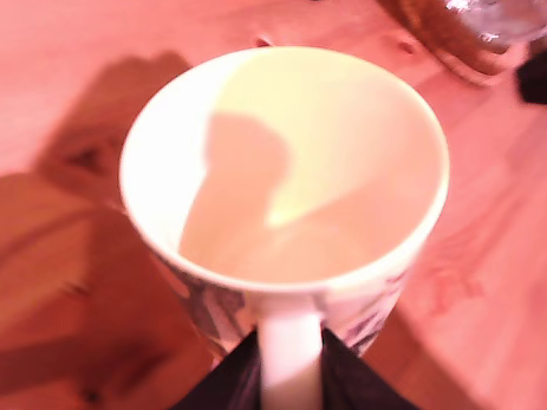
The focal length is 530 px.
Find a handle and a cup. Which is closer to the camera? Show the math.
Handle: pixel (288, 318), depth ≈ 11.7 cm
Cup: pixel (285, 170), depth ≈ 18.9 cm
Depths: 11.7 < 18.9
Answer: handle
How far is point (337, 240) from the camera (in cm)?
19.6
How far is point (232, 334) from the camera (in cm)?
13.6
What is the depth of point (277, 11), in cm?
34.5
